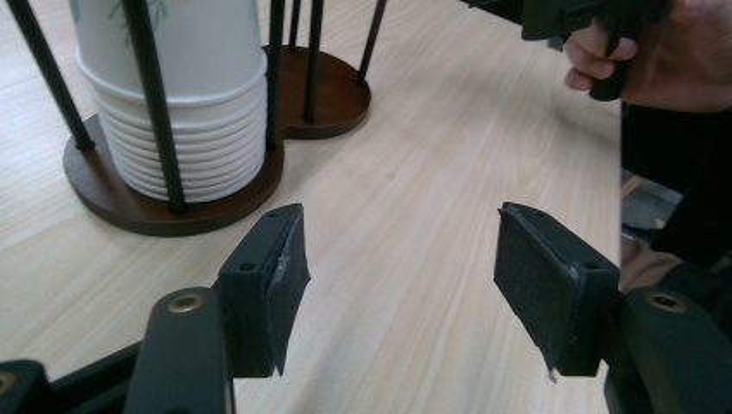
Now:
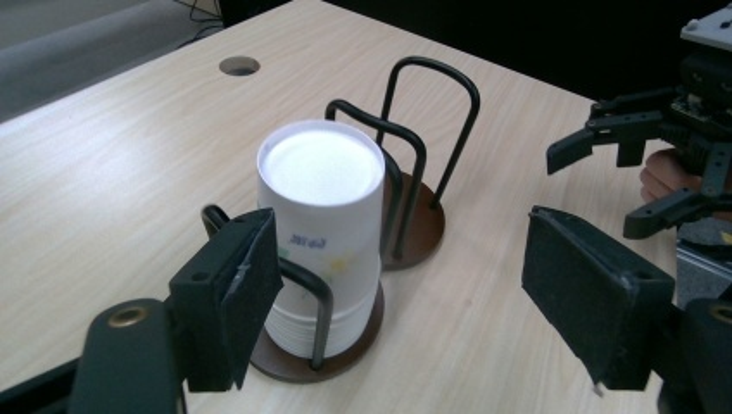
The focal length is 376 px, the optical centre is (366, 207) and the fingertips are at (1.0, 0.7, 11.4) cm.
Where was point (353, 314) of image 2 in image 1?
[227, 132]
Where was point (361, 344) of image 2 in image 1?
[246, 194]
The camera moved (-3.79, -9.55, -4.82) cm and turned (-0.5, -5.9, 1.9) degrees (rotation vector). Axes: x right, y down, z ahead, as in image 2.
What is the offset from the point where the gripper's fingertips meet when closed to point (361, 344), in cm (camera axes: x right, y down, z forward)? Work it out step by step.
In image 1: (246, 194)
Lens distortion: small
With the camera's turn undone = (246, 194) rotated by (0.5, 5.9, -1.9) degrees = (287, 194)
Disparity in y = 194 - 344 = -150 px
Pixels from centre = 194 - 207 = -13 px
Depth = (focal length · move down - pixels from centre · move ahead) / disparity = (376 · (-9.55) - (-13) · (-4.82)) / (-150) = (-3590.8 - 62.66) / (-150) = -3653.46 / (-150) = 24.4 cm
Right of the camera = (x - centre x) · depth / focal length = (361 - 366) · 24.4 / 376 = -0.3 cm
Down from the camera = (y - centre y) · depth / focal length = (344 - 207) · 24.4 / 376 = 8.9 cm
From the fingertips = (right, down, depth) - fingertips = (-0.3, 8.9, 24.4) - (1.0, 0.7, 11.4) = (-1.3, 8.2, 13.0) cm
Between the fingers? no
